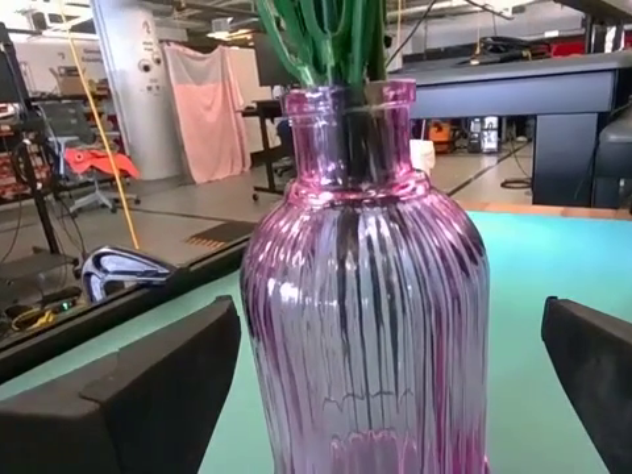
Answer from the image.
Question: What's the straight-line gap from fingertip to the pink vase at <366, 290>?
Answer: Distance is 25 mm.

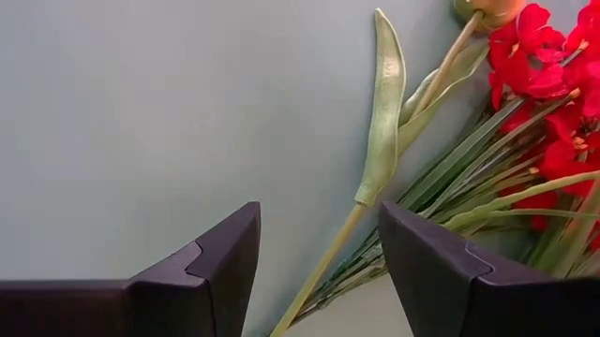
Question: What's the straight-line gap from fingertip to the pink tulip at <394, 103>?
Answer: Distance is 75 mm.

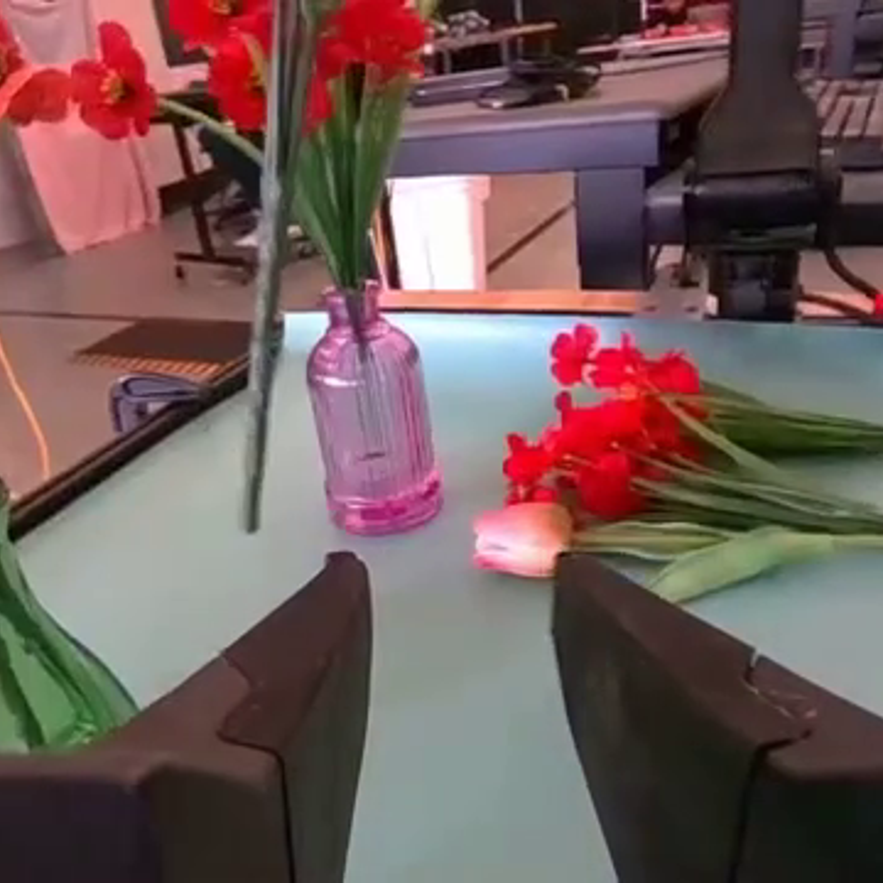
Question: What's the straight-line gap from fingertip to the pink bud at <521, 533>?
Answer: Distance is 259 mm.

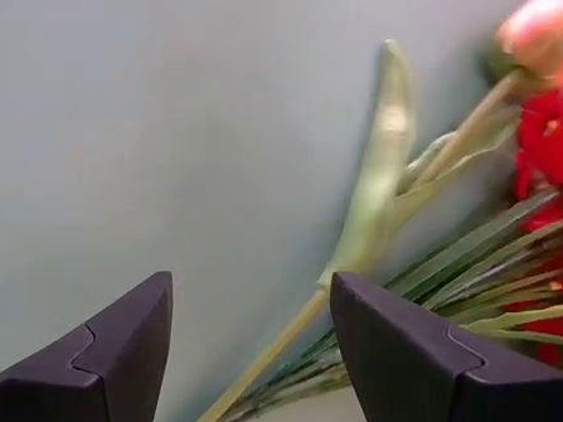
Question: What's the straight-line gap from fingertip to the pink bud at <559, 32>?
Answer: Distance is 148 mm.

